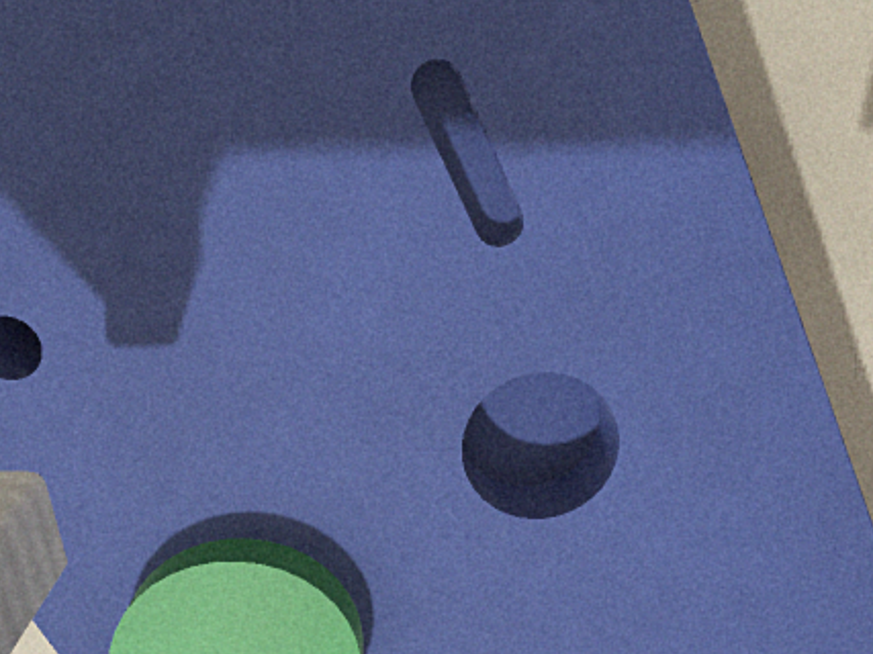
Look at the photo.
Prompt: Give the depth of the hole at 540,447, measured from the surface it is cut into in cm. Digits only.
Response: 1.1

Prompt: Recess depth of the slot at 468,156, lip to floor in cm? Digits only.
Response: 0.4

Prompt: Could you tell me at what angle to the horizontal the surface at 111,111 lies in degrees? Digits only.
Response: 0

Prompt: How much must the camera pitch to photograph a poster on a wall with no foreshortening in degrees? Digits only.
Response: 74

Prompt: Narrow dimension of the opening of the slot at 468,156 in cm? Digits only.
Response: 0.7

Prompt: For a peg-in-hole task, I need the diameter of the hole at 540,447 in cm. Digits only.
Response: 2.5

